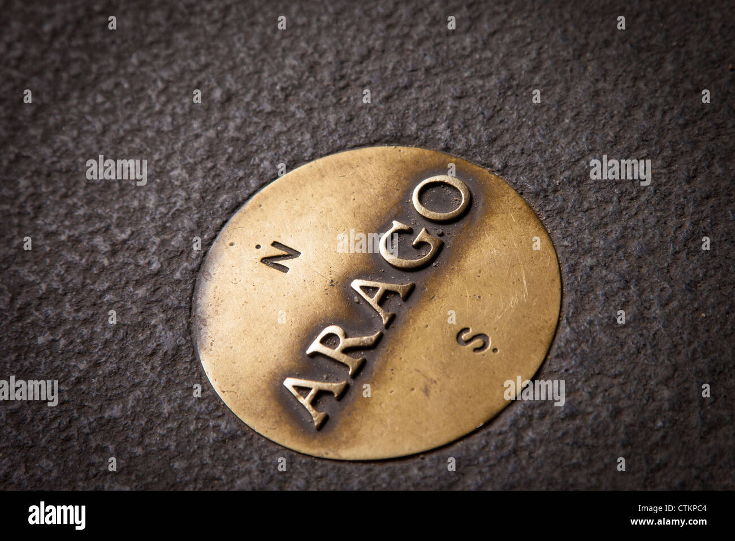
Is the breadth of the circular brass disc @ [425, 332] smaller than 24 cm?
yes
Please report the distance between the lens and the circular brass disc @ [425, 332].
0.235 m
